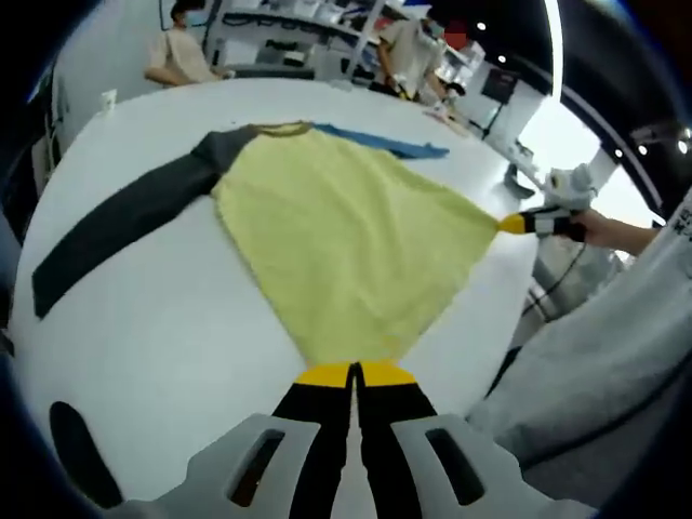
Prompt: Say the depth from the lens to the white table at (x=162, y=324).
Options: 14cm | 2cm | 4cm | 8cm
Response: 14cm

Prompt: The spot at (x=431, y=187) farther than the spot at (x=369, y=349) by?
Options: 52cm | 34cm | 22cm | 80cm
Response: 22cm

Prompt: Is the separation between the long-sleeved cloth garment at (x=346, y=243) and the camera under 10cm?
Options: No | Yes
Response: No

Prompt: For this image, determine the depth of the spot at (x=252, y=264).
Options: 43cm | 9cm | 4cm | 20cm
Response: 20cm

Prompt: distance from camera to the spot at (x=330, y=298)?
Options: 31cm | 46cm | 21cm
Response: 21cm

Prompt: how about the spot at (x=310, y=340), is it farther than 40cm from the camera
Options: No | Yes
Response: No

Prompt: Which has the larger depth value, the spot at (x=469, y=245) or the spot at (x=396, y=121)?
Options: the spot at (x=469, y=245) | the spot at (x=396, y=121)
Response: the spot at (x=396, y=121)

